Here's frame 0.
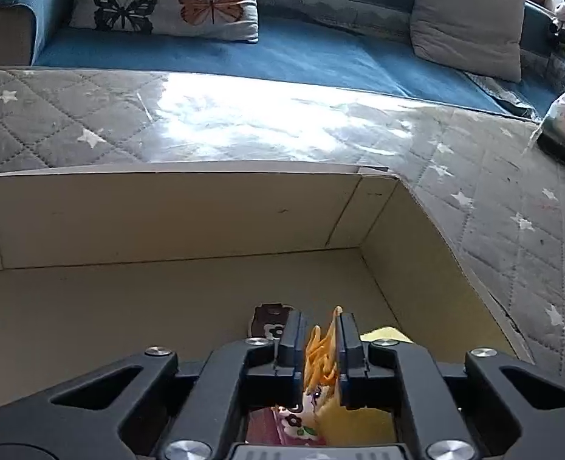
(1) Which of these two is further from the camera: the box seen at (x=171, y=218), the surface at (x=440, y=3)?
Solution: The surface at (x=440, y=3).
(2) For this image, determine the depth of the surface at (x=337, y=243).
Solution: 31.3 cm.
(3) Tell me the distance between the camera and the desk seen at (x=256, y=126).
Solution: 41.1 cm.
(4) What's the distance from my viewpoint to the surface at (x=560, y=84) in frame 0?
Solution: 195.6 cm.
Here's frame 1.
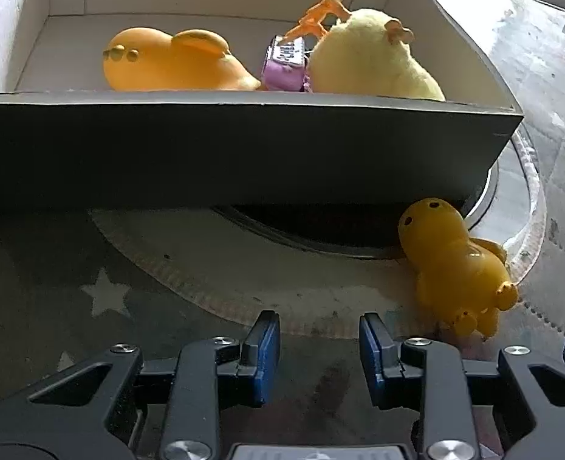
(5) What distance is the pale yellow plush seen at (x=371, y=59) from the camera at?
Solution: 19.9 cm.
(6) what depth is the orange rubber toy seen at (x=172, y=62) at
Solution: 21.0 cm.
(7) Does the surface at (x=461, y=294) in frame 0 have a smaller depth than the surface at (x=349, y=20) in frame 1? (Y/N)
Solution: N.
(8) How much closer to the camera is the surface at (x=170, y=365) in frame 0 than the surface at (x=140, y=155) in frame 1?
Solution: 8.7 cm.
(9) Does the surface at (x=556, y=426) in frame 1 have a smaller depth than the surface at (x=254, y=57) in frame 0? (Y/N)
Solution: Y.
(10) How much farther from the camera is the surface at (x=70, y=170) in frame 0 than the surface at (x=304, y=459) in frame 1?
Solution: 14.4 cm.
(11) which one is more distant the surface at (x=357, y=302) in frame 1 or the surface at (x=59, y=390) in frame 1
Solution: The surface at (x=357, y=302) in frame 1.
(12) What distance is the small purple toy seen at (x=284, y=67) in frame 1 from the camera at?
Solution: 21.7 cm.
